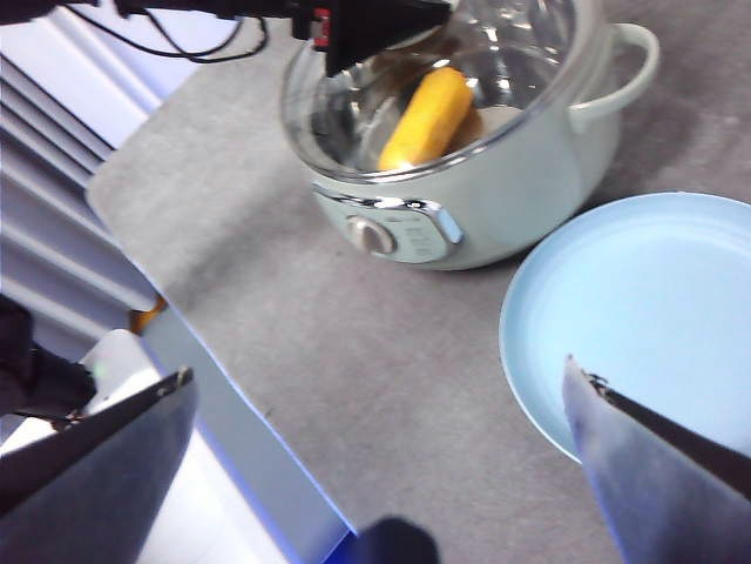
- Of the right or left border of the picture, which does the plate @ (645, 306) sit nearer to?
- right
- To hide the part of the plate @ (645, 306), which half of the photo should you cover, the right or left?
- right
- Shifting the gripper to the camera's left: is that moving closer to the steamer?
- no
